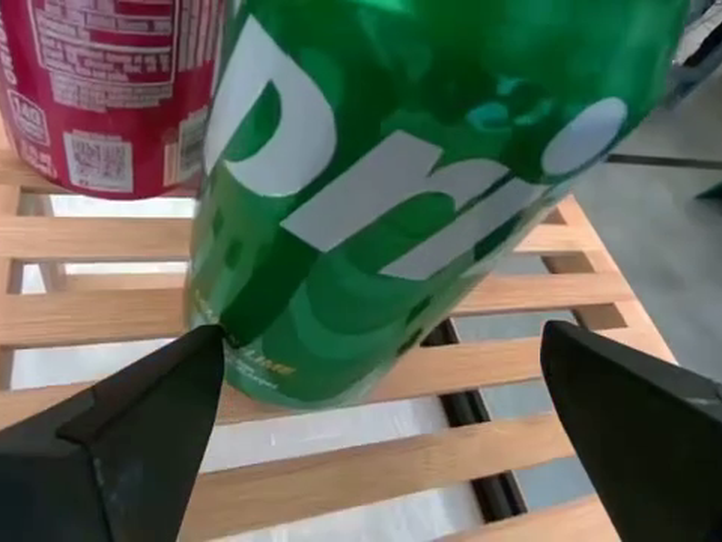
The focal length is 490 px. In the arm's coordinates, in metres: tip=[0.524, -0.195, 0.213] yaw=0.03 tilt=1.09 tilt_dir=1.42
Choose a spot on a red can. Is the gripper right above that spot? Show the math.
Red can: at (101, 91)
Spot straight below the gripper: (380, 353)
Offset right in the picture ≈ -0.073 m
Offset up in the picture ≈ 0.051 m
Picture right, in the arm's axes = (cos(yaw), sin(yaw)) = (cos(0.03), sin(0.03)) = (1.000, 0.030)
Picture up, in the arm's axes = (-sin(yaw), cos(yaw)) = (-0.030, 1.000)
Move = offset right * picture right + offset up * picture up = -0.073 * (1.000, 0.030) + 0.051 * (-0.030, 1.000) = (-0.075, 0.049) m
Goal = tip + move = (0.524, -0.195) + (-0.075, 0.049) = (0.449, -0.146) m
Distance to move = sqrt((-0.075)^2 + 0.049^2) = 0.090 m
Lined up (within 0.02 m)? 0.090 >= 0.02, so no
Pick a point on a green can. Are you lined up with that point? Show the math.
Green can: at (426, 179)
Spot straight below the gripper: (380, 353)
Offset right in the picture ≈ -0.015 m, ignoring height (the point only appears right of the landing spot because of the viewpoint)
Offset up in the picture ≈ -0.004 m
Picture right, in the arm's axes = (cos(yaw), sin(yaw)) = (cos(0.03), sin(0.03)) = (1.000, 0.030)
Picture up, in the arm's axes = (-sin(yaw), cos(yaw)) = (-0.030, 1.000)
Move = offset right * picture right + offset up * picture up = -0.015 * (1.000, 0.030) + (-0.004) * (-0.030, 1.000) = (-0.015, -0.004) m
Goal = tip + move = (0.524, -0.195) + (-0.015, -0.004) = (0.509, -0.199) m
Distance to move = sqrt((-0.015)^2 + (-0.004)^2) = 0.016 m
Lined up (within 0.02 m)? 0.016 < 0.02, so yes
